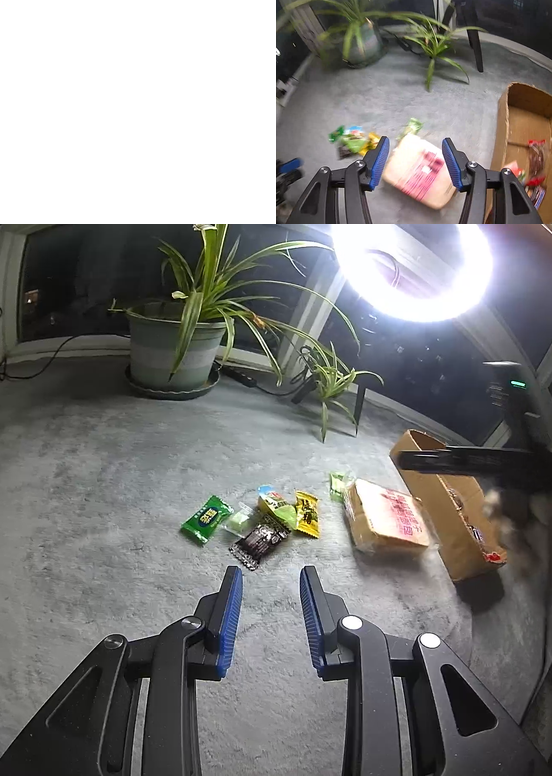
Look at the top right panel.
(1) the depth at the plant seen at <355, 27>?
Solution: ~0.200 metres
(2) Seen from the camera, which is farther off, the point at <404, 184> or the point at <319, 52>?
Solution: the point at <319, 52>
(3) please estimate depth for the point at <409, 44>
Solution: ~0.324 metres
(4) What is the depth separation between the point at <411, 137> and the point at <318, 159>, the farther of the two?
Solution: ~0.040 metres
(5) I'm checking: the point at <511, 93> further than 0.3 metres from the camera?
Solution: no
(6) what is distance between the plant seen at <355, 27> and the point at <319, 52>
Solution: ~0.575 metres
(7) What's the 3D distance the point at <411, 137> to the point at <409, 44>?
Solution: ~0.275 metres
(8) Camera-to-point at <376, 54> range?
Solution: ~0.318 metres
